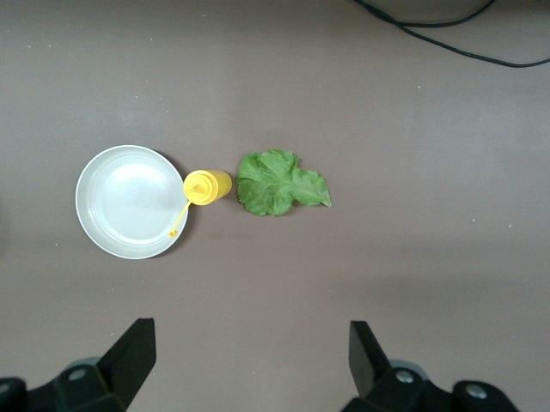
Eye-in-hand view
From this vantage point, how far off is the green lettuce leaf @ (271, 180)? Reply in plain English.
The green lettuce leaf @ (271, 180) appears at a camera distance of 562mm.
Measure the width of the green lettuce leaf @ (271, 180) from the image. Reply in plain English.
Measured across, the green lettuce leaf @ (271, 180) comes to 142mm.
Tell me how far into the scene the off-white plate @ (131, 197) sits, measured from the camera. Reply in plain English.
Along the camera's viewing axis, the off-white plate @ (131, 197) is 587mm out.
